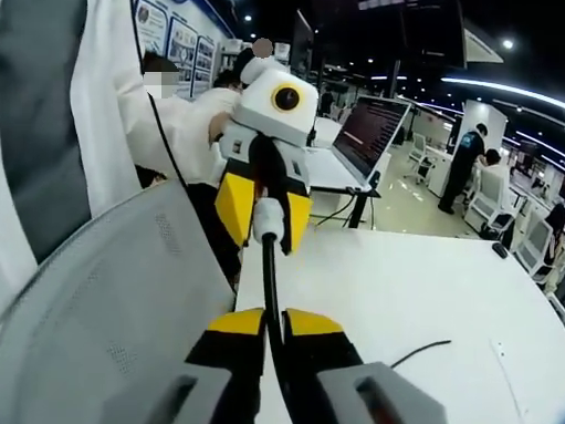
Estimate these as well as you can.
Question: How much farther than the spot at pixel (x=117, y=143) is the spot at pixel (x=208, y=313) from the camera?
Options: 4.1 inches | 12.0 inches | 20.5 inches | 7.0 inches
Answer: 4.1 inches

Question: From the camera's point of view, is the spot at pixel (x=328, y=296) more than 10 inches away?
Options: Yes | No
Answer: Yes

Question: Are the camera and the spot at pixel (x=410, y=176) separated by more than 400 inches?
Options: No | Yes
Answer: No

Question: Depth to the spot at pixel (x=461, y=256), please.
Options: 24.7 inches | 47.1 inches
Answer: 24.7 inches

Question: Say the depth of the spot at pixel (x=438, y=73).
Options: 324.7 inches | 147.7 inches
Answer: 147.7 inches

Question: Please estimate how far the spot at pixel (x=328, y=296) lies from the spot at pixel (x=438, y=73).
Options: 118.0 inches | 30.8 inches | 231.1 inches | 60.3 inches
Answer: 231.1 inches

